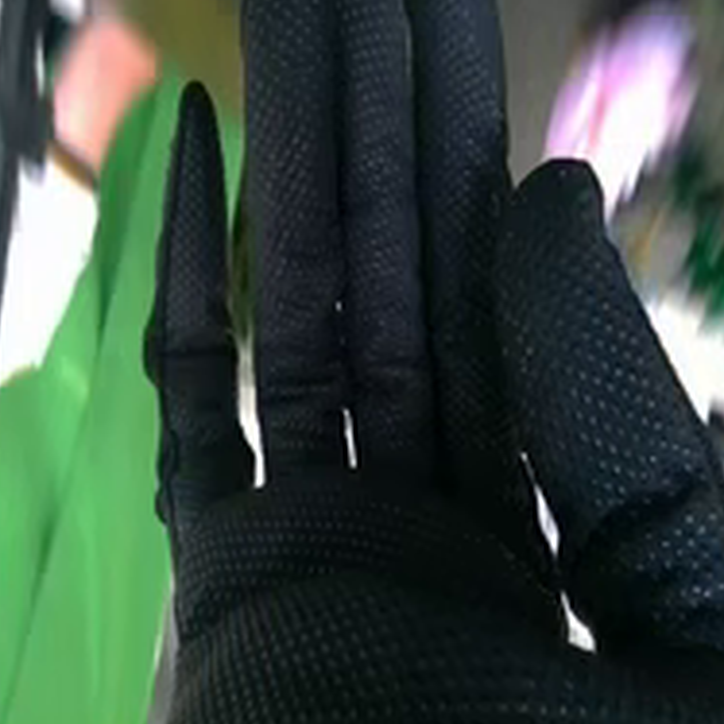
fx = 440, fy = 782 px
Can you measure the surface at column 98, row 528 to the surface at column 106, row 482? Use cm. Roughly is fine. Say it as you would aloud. Seven centimetres
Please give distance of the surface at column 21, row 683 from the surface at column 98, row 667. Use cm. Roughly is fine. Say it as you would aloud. Eighteen centimetres
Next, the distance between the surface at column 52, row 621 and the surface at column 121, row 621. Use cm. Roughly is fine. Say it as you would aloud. Eighteen centimetres
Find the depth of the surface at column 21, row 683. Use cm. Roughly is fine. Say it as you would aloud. One hundred six centimetres
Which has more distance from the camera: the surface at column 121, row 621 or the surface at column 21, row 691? The surface at column 121, row 621
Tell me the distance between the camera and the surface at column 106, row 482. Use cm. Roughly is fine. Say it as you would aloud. One hundred sixteen centimetres
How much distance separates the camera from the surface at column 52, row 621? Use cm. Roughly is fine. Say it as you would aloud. One hundred nine centimetres
